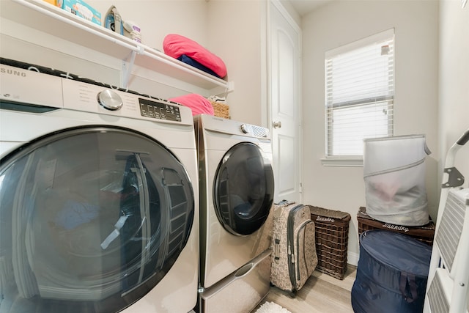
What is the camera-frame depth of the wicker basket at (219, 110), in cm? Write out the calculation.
Edge pixels: (210, 100), (229, 117)
Actual size across the line of sight ≈ 22.0 cm
Size in the image = √((229 − 210)² + (117 − 100)²) = 25 px
Focal length ≈ 180 px
Distance = focal length × actual size ÷ size in the image = 180 × 22.0 ÷ 25 = 158.4 cm
